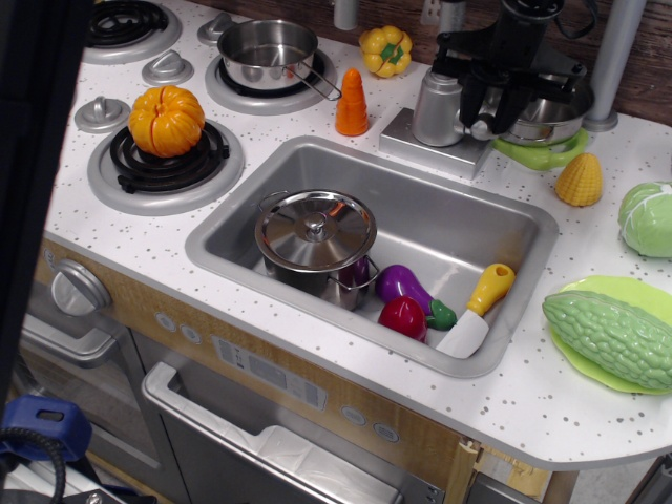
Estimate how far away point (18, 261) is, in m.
0.167
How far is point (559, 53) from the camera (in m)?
0.442
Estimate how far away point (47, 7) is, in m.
0.142
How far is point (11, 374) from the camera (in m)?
0.183
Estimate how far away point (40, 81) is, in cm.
14.9
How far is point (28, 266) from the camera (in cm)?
17.0
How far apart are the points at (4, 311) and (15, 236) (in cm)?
2.2
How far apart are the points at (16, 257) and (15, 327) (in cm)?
2.2
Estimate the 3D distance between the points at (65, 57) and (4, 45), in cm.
1.5
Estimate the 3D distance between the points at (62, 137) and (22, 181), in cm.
1.5
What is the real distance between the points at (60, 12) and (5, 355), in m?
0.094
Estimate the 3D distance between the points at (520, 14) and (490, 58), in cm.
4.6
